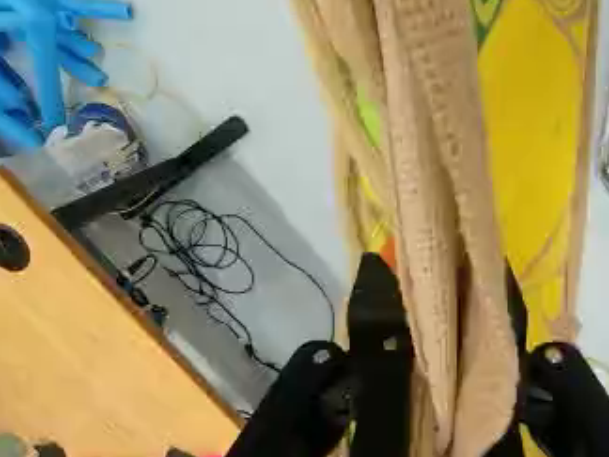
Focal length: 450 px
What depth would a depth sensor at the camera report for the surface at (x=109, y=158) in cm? 155
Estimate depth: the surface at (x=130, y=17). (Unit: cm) 148
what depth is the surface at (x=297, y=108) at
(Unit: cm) 141
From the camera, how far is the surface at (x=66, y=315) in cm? 101
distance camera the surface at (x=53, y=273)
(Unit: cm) 99
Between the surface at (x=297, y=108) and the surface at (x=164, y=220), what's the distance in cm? 67
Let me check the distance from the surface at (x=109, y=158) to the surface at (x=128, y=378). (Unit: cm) 76
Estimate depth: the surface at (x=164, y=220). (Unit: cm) 179
